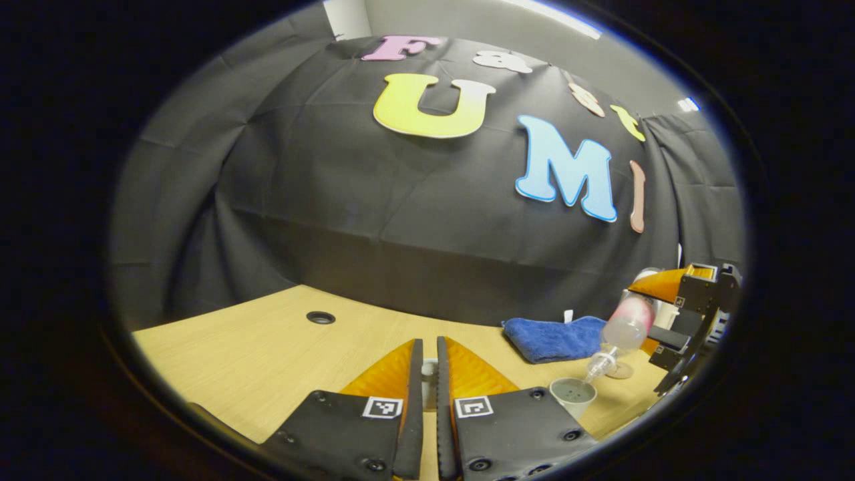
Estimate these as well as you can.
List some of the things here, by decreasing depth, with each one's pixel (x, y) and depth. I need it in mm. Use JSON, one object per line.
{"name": "blue letter M", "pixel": [547, 149], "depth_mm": 491}
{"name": "yellow letter U", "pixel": [396, 109], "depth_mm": 471}
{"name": "blue towel", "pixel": [539, 342], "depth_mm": 336}

